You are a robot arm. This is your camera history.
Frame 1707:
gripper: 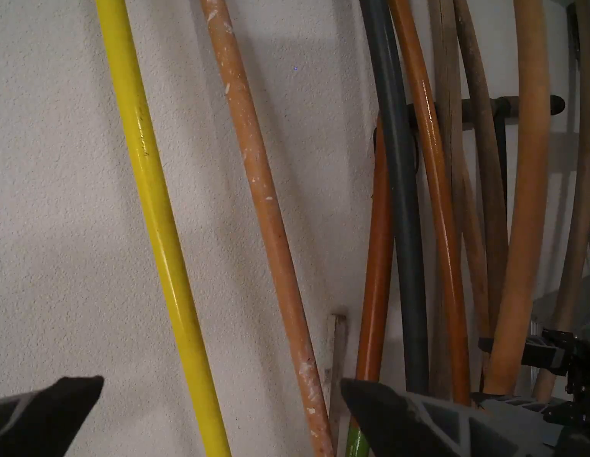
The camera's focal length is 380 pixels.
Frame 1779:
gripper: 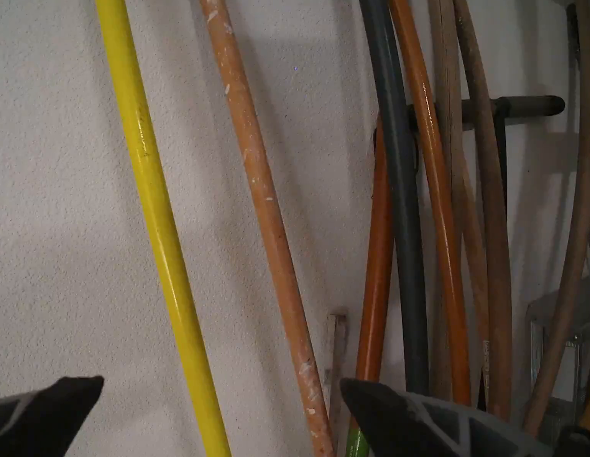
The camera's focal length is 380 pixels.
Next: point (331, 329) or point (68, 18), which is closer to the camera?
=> point (68, 18)
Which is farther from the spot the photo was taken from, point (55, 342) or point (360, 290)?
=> point (360, 290)
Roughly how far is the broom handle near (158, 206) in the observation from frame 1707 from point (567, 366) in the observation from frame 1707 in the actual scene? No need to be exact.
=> about 42 cm
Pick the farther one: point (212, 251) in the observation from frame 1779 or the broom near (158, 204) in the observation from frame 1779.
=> point (212, 251) in the observation from frame 1779
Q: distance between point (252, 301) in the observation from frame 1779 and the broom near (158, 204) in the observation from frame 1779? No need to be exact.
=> about 23 cm
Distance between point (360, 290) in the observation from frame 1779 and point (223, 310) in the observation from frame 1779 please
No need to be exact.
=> about 21 cm
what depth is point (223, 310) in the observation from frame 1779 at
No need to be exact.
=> about 45 cm
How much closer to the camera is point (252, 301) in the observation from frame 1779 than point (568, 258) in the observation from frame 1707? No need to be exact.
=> 15 cm
